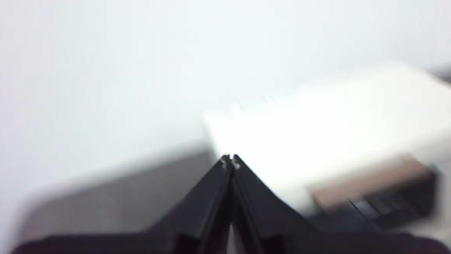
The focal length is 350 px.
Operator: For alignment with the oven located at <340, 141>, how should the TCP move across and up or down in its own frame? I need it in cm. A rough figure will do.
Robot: It's 14 centimeters right and 14 centimeters down.
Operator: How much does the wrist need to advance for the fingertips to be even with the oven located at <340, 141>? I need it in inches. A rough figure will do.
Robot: 11 inches more.
